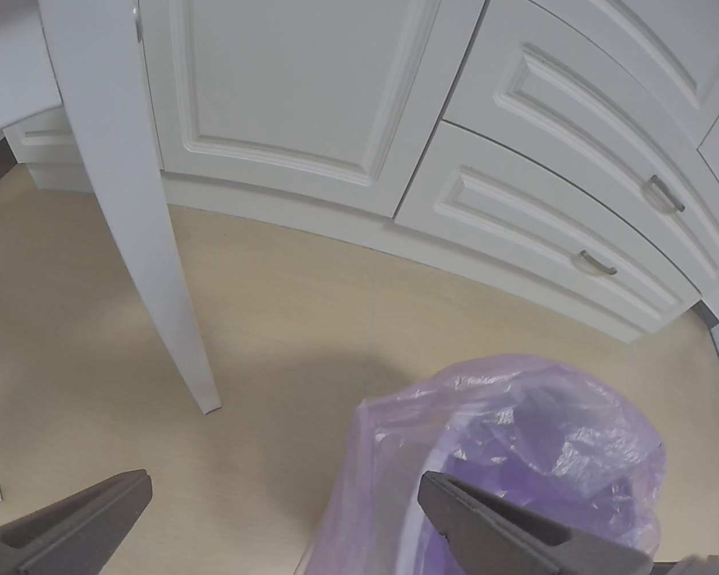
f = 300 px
**Tell me the distance between the camera and point x=259, y=522.
A: 16 cm
B: 25 cm**
B

**Is point x=222, y=98 more than 60 cm from where the picture was taken?
A: No
B: Yes**
A

**Has point x=299, y=179 got more than 21 cm of space between it and the camera?
A: No
B: Yes**
B

**From the camera, how far is point x=160, y=75?
A: 15 cm
B: 31 cm**
B

